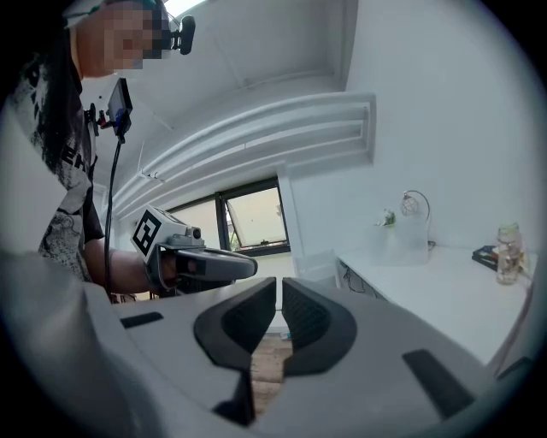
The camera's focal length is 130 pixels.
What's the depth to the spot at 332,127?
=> 112.0 cm.
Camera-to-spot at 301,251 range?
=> 118.6 cm.
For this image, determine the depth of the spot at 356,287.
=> 99.9 cm.
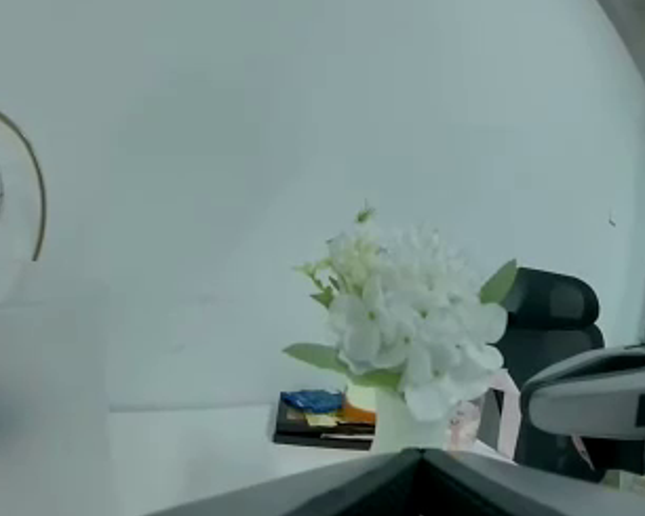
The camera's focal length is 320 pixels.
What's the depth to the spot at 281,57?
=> 51.9 cm.
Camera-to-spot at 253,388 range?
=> 54.4 cm.
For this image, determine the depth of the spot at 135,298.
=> 47.6 cm.
